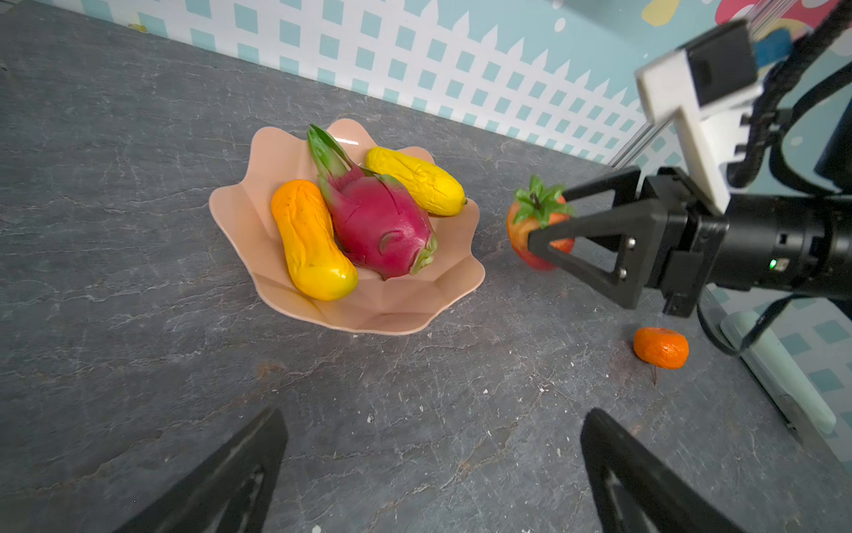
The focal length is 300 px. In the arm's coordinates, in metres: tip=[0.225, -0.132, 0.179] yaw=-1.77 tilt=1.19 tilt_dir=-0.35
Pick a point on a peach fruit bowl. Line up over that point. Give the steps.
Peach fruit bowl: at (395, 306)
Where the gripper would land: (340, 485)
Gap right in the image ≈ 0.022 m
Gap up in the image ≈ 0.129 m
Image right, in the arm's axes = (cos(yaw), sin(yaw)) = (cos(-1.77), sin(-1.77)) = (-0.198, -0.980)
Image up, in the arm's axes = (-sin(yaw), cos(yaw)) = (0.980, -0.198)
Move = gap right × image right + gap up × image up = 0.022 × (-0.198, -0.980) + 0.129 × (0.980, -0.198) = (0.122, -0.047) m
Target = tip + move = (0.225, -0.132) + (0.122, -0.047) = (0.347, -0.179) m
Length of the move = √(0.122² + (-0.047)²) = 0.131 m
Lined up before the move (within 0.02 m)? 0.131 ≥ 0.02, so no
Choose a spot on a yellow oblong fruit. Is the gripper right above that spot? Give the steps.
Yellow oblong fruit: at (436, 191)
Where the gripper would land: (340, 485)
Gap right in the image ≈ 0.045 m
Gap up in the image ≈ 0.239 m
Image right, in the arm's axes = (cos(yaw), sin(yaw)) = (cos(-1.77), sin(-1.77)) = (-0.198, -0.980)
Image up, in the arm's axes = (-sin(yaw), cos(yaw)) = (0.980, -0.198)
Move = gap right × image right + gap up × image up = 0.045 × (-0.198, -0.980) + 0.239 × (0.980, -0.198) = (0.225, -0.091) m
Target = tip + move = (0.225, -0.132) + (0.225, -0.091) = (0.450, -0.223) m
Length of the move = √(0.225² + (-0.091)²) = 0.243 m
Lined up (within 0.02 m)? 0.243 ≥ 0.02, so no
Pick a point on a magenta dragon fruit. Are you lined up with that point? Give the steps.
Magenta dragon fruit: at (383, 228)
Where the gripper would land: (340, 485)
Gap right in the image ≈ -0.007 m (measured in the arm's xy plane; from this camera angle, the point appears right of the landing spot)
Gap up in the image ≈ 0.167 m
Image right, in the arm's axes = (cos(yaw), sin(yaw)) = (cos(-1.77), sin(-1.77)) = (-0.198, -0.980)
Image up, in the arm's axes = (-sin(yaw), cos(yaw)) = (0.980, -0.198)
Move = gap right × image right + gap up × image up = -0.007 × (-0.198, -0.980) + 0.167 × (0.980, -0.198) = (0.165, -0.026) m
Target = tip + move = (0.225, -0.132) + (0.165, -0.026) = (0.390, -0.158) m
Length of the move = √(0.165² + (-0.026)²) = 0.167 m
Lined up (within 0.02 m)? 0.167 ≥ 0.02, so no
